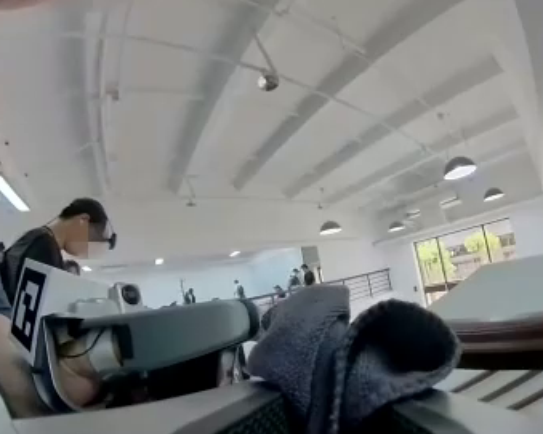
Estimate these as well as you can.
<question>The spot at 444,204: more than 2 meters from the lens or not? Return a boolean.</question>
<answer>true</answer>
<question>camera to the spot at 354,42 distance pls
(in meters) Round it.</question>
<answer>about 2.7 meters</answer>
<question>Camera-wise, the spot at 404,249 or the spot at 165,96, which is closer?</question>
<answer>the spot at 165,96</answer>
<question>How far apart, point to point, are the spot at 165,96 and the spot at 426,111? (in meters) Round it.</question>
<answer>about 3.9 meters</answer>
<question>Not the pixel distance, the real one: how far is the spot at 404,249 from the spot at 444,204? (in meters) Round it.</question>
<answer>about 1.7 meters</answer>
<question>Determine the additional camera distance of the spot at 233,140 over the spot at 426,111. (in meters) Round it.</question>
<answer>about 0.9 meters</answer>
